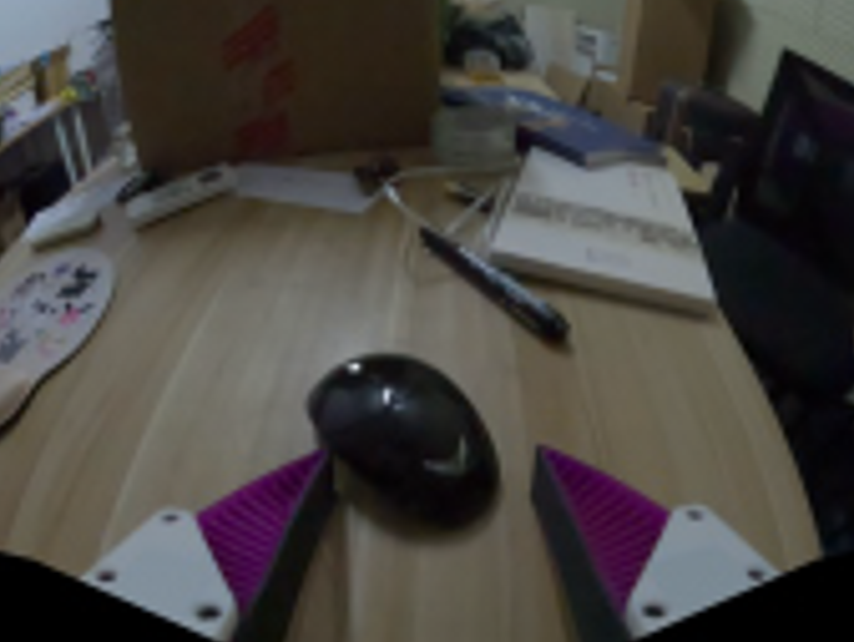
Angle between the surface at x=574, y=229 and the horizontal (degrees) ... 3 degrees
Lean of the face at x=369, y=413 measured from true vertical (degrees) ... 66 degrees
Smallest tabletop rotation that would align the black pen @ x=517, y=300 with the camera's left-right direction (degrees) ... 55 degrees
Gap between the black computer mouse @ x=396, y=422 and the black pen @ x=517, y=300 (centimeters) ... 9.1 centimetres
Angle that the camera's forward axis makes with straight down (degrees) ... 47 degrees
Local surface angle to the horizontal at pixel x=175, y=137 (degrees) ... 88 degrees
